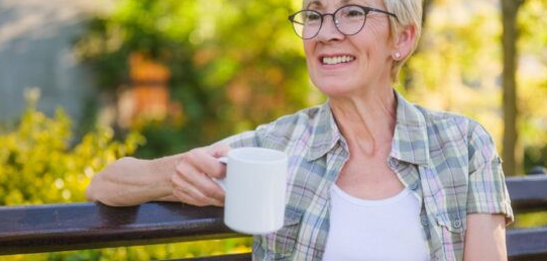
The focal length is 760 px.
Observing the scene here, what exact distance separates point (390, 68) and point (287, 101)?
28.6 feet

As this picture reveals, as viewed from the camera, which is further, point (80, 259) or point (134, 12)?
point (134, 12)

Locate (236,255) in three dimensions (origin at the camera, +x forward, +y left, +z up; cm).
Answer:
(230, 11, -38)

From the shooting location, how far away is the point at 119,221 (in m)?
2.12

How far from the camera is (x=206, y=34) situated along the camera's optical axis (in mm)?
11251

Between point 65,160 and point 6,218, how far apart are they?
1.65 meters

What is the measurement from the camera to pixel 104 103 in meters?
11.6

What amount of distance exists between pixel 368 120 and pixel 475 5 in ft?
26.1

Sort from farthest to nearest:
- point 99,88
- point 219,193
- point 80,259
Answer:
1. point 99,88
2. point 80,259
3. point 219,193

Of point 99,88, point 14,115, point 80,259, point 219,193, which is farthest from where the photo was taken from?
point 99,88

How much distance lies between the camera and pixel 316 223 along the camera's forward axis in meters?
2.09

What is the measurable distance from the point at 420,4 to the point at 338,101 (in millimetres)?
377

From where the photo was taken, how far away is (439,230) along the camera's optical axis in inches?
82.0

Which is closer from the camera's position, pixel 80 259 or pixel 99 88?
pixel 80 259

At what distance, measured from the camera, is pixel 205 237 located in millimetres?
2244

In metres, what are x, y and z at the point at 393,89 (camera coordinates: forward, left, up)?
(2.34, -0.37, 0.12)

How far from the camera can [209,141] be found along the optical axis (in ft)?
37.1

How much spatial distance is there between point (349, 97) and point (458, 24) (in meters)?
6.16

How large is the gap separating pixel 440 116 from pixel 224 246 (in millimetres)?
1250

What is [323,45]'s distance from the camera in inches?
85.9

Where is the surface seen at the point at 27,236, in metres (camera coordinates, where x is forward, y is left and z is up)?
(2.02, 0.66, -0.28)

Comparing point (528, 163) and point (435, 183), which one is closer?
point (435, 183)

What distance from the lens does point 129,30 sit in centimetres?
1125
